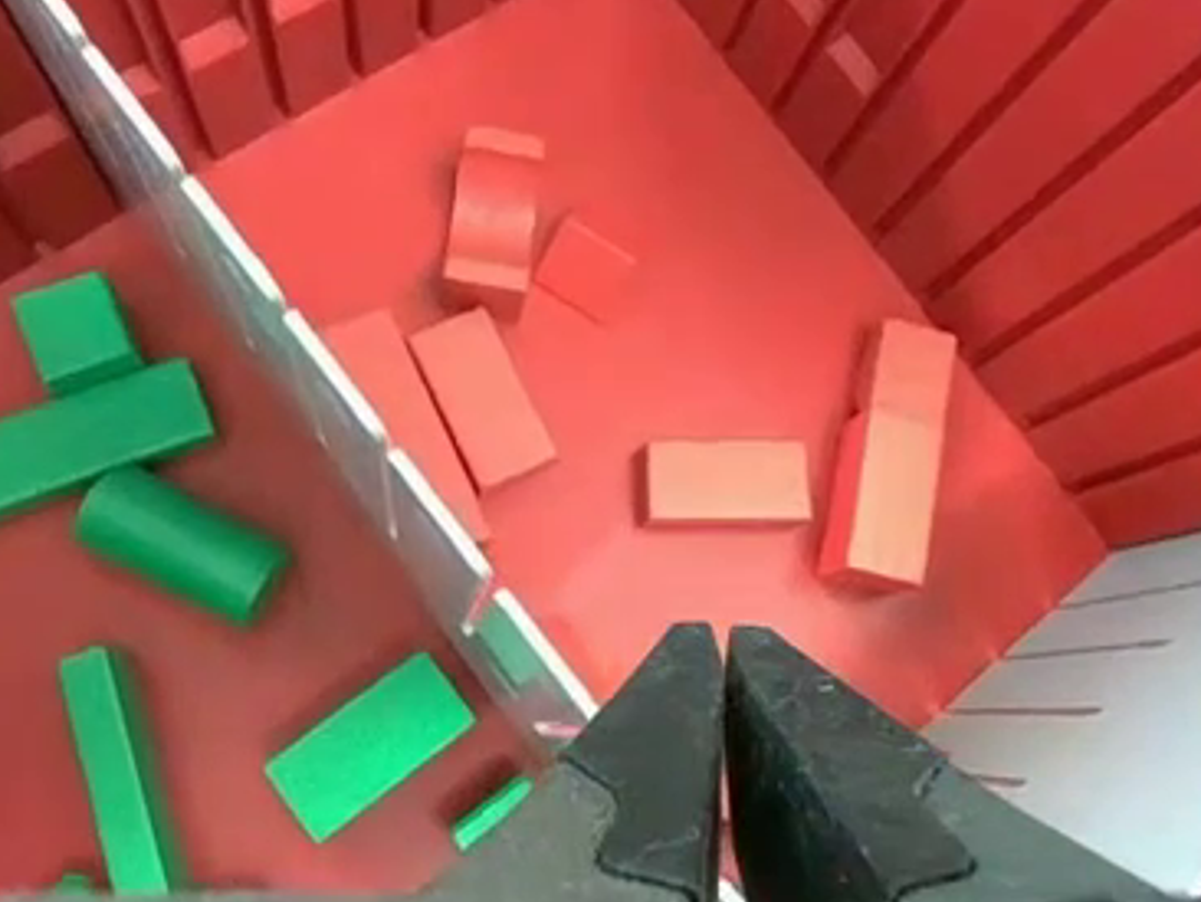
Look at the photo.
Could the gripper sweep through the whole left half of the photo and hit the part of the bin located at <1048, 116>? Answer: no
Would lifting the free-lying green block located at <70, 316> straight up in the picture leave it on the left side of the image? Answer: yes
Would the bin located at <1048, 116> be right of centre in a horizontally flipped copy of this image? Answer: no
